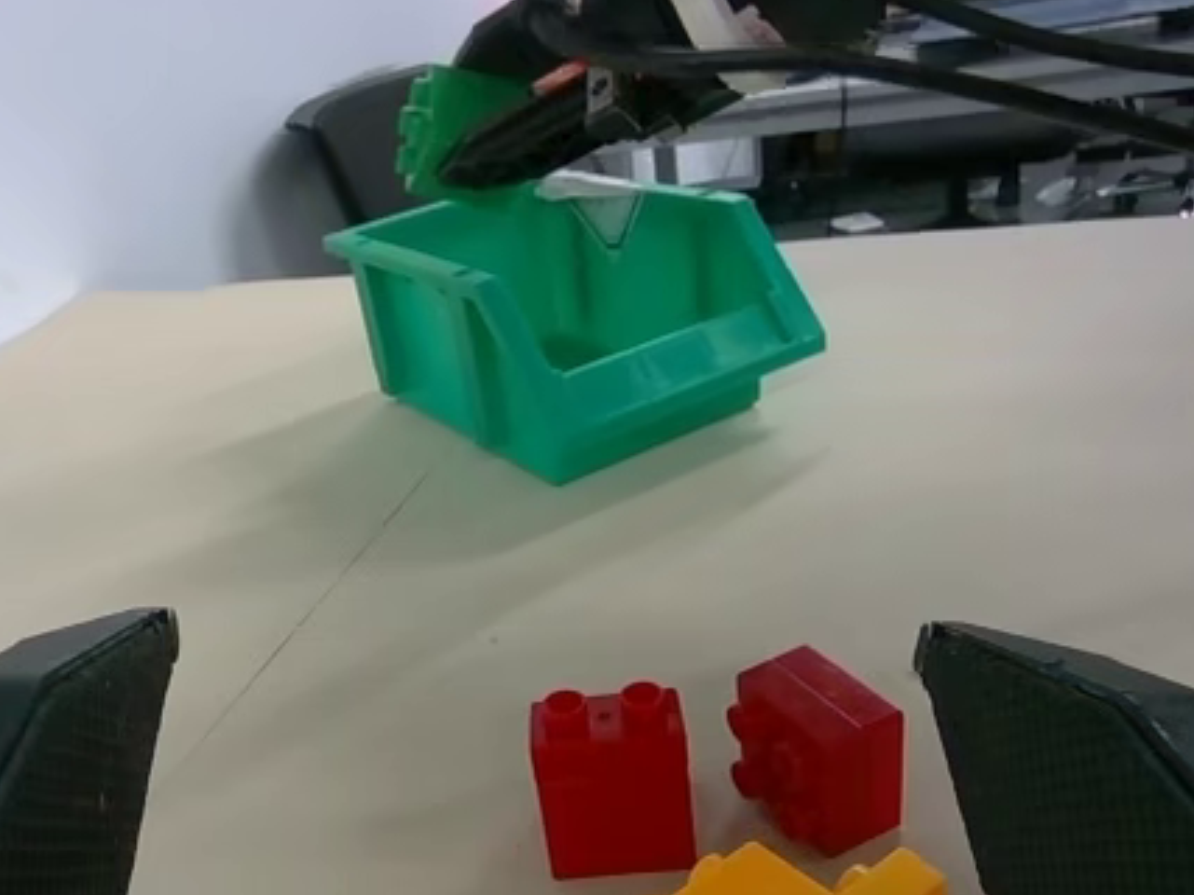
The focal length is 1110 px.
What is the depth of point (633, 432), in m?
0.44
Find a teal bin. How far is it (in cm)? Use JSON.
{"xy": [574, 331], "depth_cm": 53.4}
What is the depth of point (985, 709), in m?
0.09
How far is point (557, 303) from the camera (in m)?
0.53
